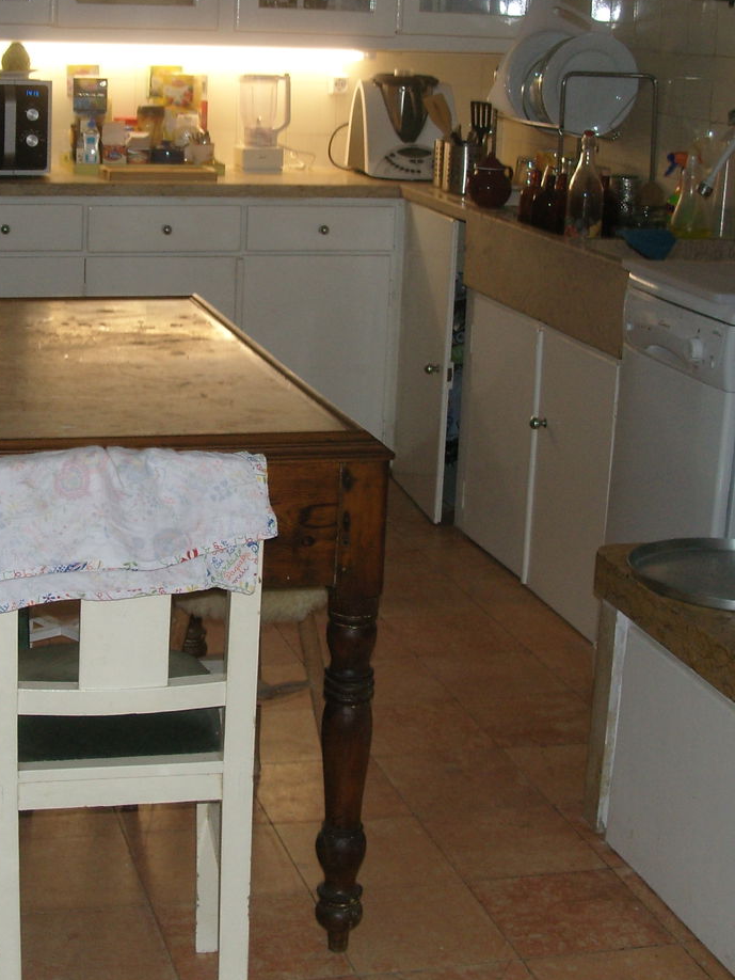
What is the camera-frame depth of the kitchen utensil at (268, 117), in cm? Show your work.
Edges: (265, 74), (265, 173)
Physical span parallel to the image plane ≈ 29.7 cm
Span in pixels = 173 - 74 = 99 px
Focal length ≈ 1870 px
Distance = focal length * physical span / span in pixels = 1870 * 29.7 / 99 = 561.0 cm
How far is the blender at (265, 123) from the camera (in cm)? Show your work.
Edges: (265, 73), (265, 173)
Physical span parallel to the image plane ≈ 29.7 cm
Span in pixels = 173 - 73 = 100 px
Distance = focal length * physical span / span in pixels = 1870 * 29.7 / 100 = 555.4 cm
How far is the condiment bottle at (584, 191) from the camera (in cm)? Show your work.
Edges: (589, 131), (582, 238)
Physical span parallel to the image plane ≈ 24.5 cm
Span in pixels = sqrt((589 - 582)^2 + (238 - 131)^2) = 107 px
Distance = focal length * physical span / span in pixels = 1870 * 24.5 / 107 = 428.2 cm
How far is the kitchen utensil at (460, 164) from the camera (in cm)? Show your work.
Edges: (457, 136), (457, 195)
Physical span parallel to the image plane ≈ 16.2 cm
Span in pixels = 195 - 136 = 59 px
Distance = focal length * physical span / span in pixels = 1870 * 16.2 / 59 = 513.5 cm
